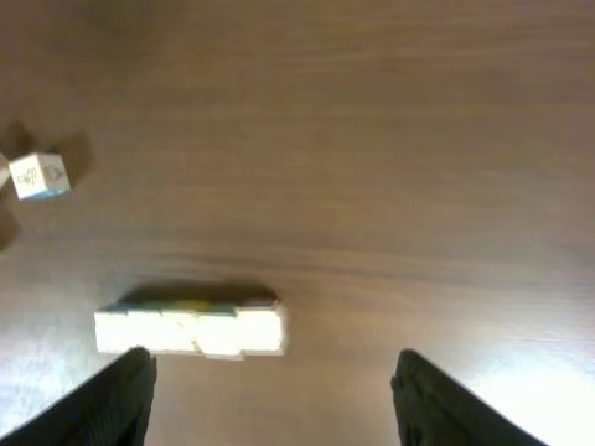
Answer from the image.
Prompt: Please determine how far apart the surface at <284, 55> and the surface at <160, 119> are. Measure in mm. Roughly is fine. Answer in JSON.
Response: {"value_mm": 110}

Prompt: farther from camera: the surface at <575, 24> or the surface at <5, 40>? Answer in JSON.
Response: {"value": "surface at <5, 40>"}

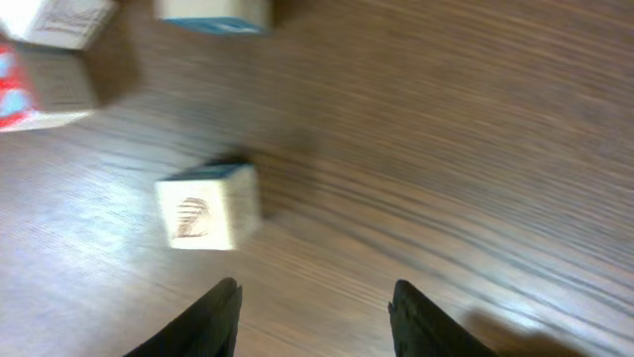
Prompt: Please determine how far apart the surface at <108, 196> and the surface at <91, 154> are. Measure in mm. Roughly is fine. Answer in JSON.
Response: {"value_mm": 25}

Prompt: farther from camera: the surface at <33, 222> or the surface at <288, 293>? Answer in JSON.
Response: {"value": "surface at <33, 222>"}

